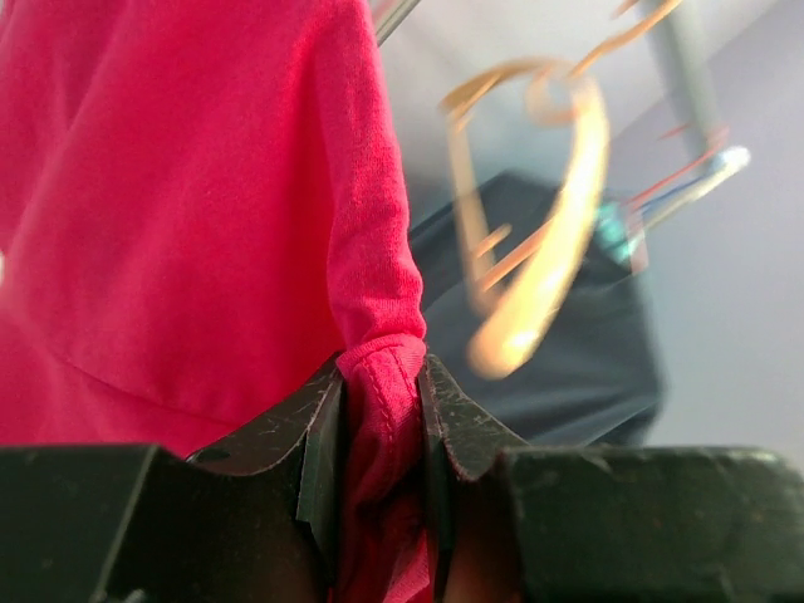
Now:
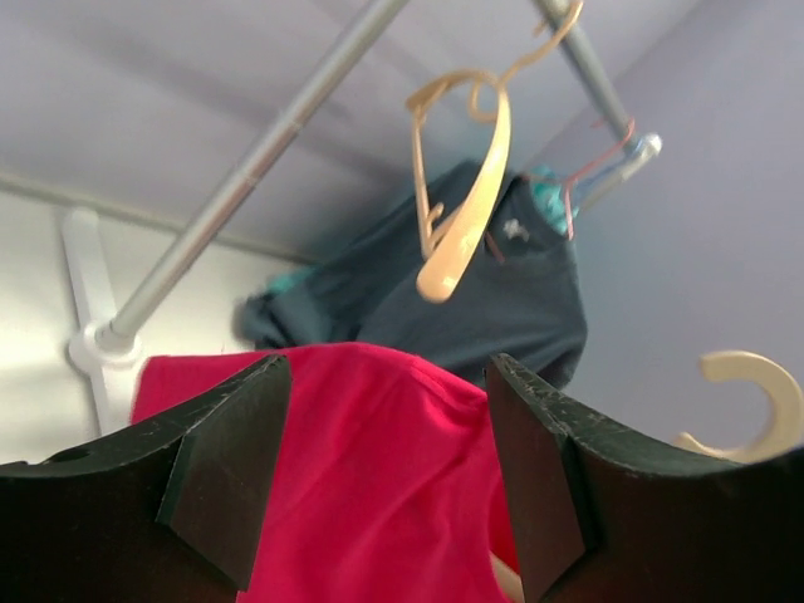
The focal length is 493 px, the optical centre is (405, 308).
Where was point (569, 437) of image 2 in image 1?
on the gripper
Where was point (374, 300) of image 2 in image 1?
hidden
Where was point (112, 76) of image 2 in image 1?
hidden
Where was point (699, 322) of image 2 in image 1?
[774, 371]
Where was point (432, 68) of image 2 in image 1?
[475, 63]
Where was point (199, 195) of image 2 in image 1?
hidden
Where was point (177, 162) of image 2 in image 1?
hidden
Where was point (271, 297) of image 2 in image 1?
hidden
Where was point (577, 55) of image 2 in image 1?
[676, 43]
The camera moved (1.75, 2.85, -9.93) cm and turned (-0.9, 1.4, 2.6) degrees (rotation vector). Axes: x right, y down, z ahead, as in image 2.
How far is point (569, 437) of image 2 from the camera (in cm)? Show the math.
Match in image 1: it moves with the camera, so can't triangulate
Depth by eye ≈ 8.2 cm
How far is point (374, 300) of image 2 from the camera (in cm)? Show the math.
Match in image 1: hidden, so can't triangulate
Depth by eye ≈ 75.2 cm
